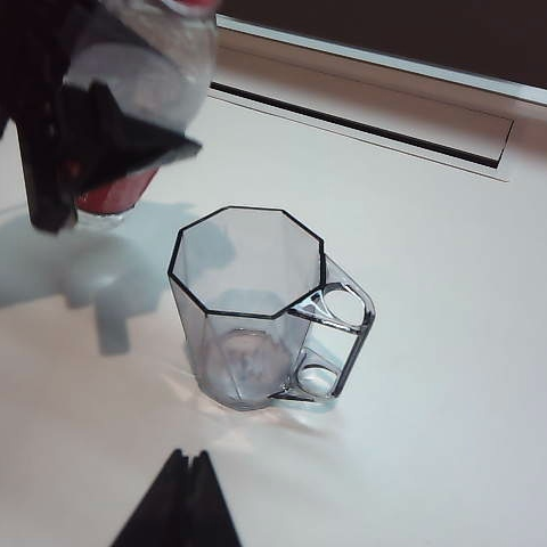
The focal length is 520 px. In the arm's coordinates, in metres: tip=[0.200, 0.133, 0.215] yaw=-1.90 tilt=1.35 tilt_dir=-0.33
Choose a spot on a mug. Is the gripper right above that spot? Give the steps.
Mug: at (253, 278)
Spot straight below the gripper: below the picture
Gap right in the picture ≈ 0.016 m
Gap up in the picture ≈ 0.179 m
Picture right, in the arm's axes = (cos(yaw), sin(yaw)) = (cos(-1.90), sin(-1.90)) = (-0.323, -0.946)
Picture up, in the arm's axes = (-sin(yaw), cos(yaw)) = (0.946, -0.323)
Move = gap right × picture right + gap up × picture up = 0.016 × (-0.323, -0.946) + 0.179 × (0.946, -0.323) = (0.164, -0.073) m
New position = tip + move = (0.200, 0.133) + (0.164, -0.073) = (0.364, 0.060) m
Distance to move = √(0.164² + (-0.073)²) = 0.180 m
Lined up (within 0.02 m)? 0.180 ≥ 0.02, so no
